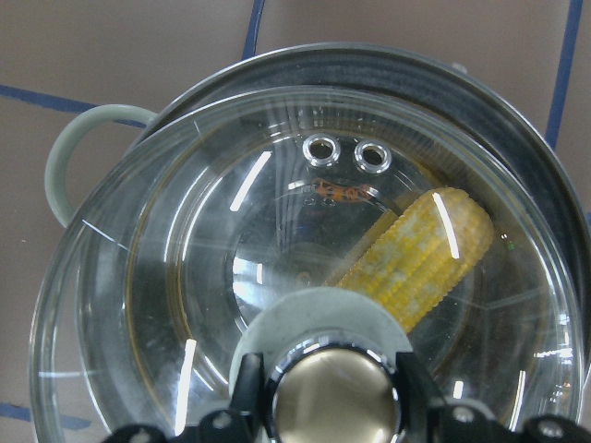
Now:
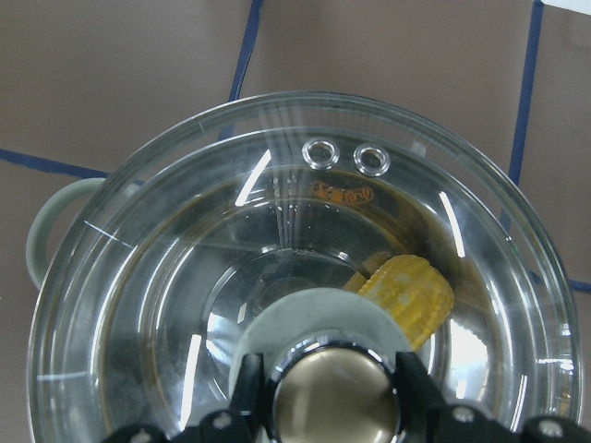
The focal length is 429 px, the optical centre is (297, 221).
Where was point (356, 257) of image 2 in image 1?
[387, 193]
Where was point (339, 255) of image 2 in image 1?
[368, 191]
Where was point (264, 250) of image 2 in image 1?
[292, 186]
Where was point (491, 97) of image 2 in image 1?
[535, 19]
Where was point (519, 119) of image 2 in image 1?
[565, 44]
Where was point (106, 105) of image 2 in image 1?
[119, 37]
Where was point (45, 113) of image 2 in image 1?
[56, 46]
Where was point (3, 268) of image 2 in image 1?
[24, 210]
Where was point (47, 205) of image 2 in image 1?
[64, 132]
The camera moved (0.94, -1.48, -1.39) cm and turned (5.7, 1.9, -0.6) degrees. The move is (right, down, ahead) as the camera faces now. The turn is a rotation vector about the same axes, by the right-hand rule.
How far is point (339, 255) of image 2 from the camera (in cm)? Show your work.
In image 1: (368, 191)
Lens distortion: small
Without the rotation = (368, 191) rotated by (-5.7, -1.9, 0.6) degrees = (353, 234)
Shift in y = 234 - 255 = -21 px
Pixels from centre = 234 - 221 = 13 px
Depth = (focal length * move down - pixels from centre * move ahead) / shift = (429 * (-1.48) - 13 * (-1.39)) / (-21) = (-634.92 - (-18.07)) / (-21) = -616.85 / (-21) = 29.4 cm
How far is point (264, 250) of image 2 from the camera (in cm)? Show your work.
In image 1: (292, 186)
Lens distortion: small
Without the rotation = (292, 186) rotated by (-5.7, -1.9, 0.6) degrees = (278, 229)
Shift in y = 229 - 250 = -21 px
Pixels from centre = 229 - 221 = 8 px
Depth = (focal length * move down - pixels from centre * move ahead) / shift = (429 * (-1.48) - 8 * (-1.39)) / (-21) = (-634.92 - (-11.12)) / (-21) = -623.8 / (-21) = 29.7 cm
